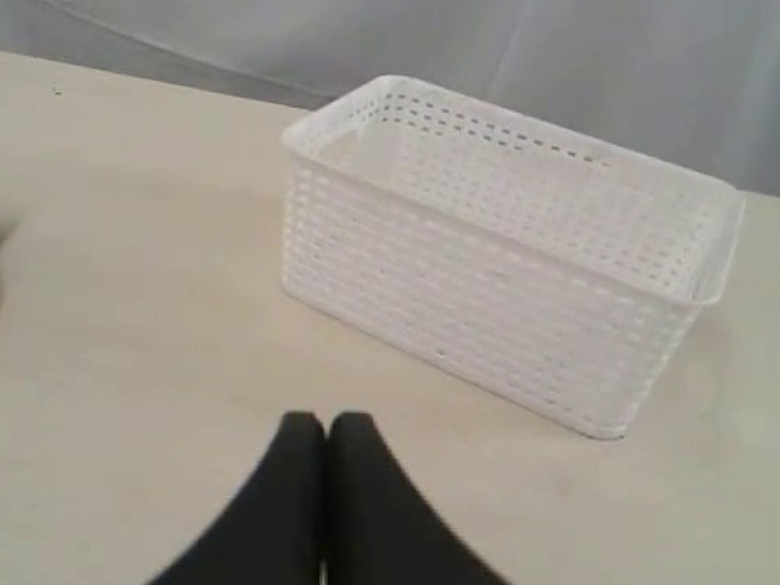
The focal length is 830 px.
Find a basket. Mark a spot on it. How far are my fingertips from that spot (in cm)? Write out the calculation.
Where the fingertips would meet: pixel (315, 496), depth: about 12.0 cm
Basket: pixel (543, 259), depth: about 35.8 cm
Ahead = object depth - fingertip depth = 35.8 - 12.0 = 23.8 cm
Right of the fingertips: about 10.2 cm
Down from the fingertips: about -3.5 cm
Distance = sqrt(ahead^2 + right^2 + down^2) = sqrt(23.8^2 + 10.2^2 + (-3.5)^2) = 26.1 cm
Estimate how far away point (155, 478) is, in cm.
34.5
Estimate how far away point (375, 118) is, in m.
0.538
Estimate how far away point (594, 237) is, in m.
0.532
